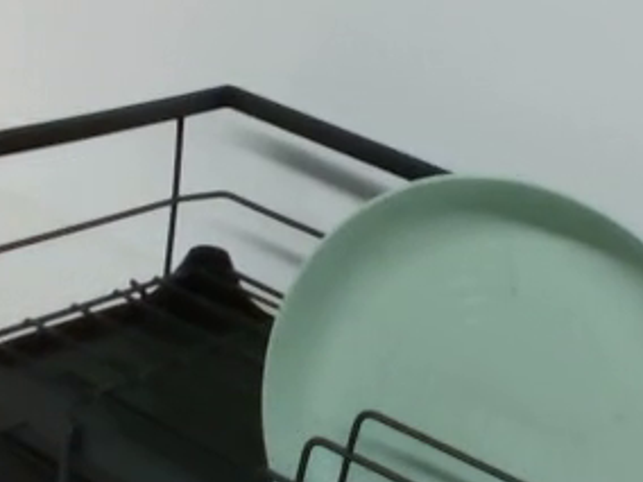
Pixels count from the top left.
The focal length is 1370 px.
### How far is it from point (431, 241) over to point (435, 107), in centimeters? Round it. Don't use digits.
twenty-two centimetres

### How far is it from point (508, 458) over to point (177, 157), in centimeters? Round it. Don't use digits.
thirty-five centimetres

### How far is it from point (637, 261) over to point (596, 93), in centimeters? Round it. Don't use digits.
twenty-one centimetres

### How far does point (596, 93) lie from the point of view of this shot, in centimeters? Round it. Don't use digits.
sixty-three centimetres

